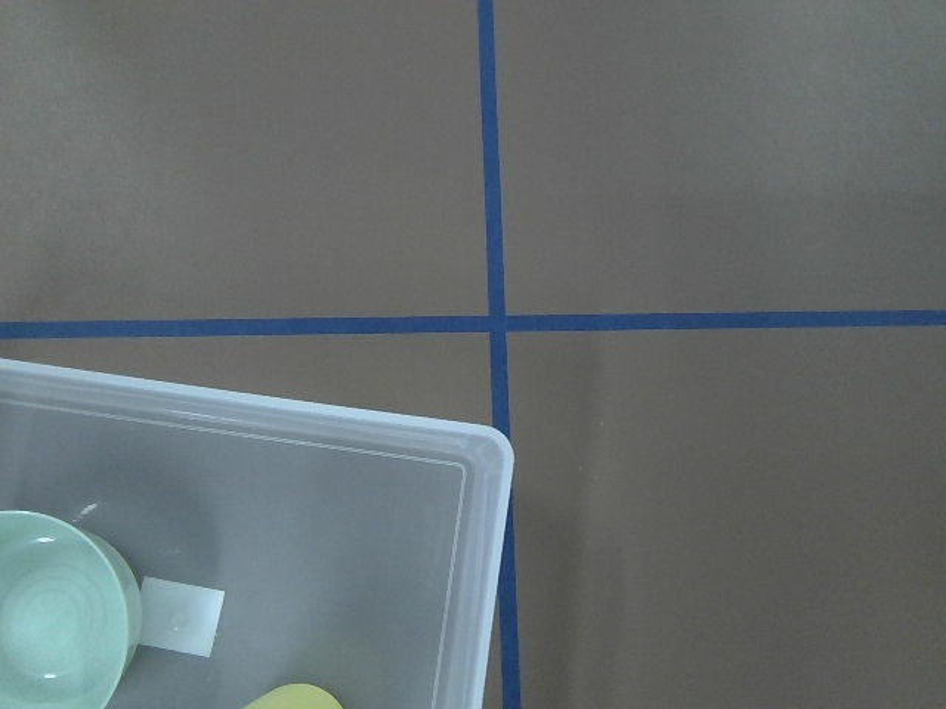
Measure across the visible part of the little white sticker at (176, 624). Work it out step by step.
True span ≈ 3.5 cm
Endpoints: (172, 650), (184, 584)
Span in pixels = √((184 - 172)² + (650 - 584)²) = 67 px
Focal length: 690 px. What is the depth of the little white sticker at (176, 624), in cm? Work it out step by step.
Distance = focal length × true span / span in pixels = 690 × 3.5 / 67 = 36.0 cm
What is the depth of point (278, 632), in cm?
37.4
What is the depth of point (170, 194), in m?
0.414
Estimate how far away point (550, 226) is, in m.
0.421
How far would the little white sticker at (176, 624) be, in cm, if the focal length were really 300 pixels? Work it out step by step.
Distance = focal length × true span / span in pixels = 300 × 3.5 / 67 = 15.7 cm
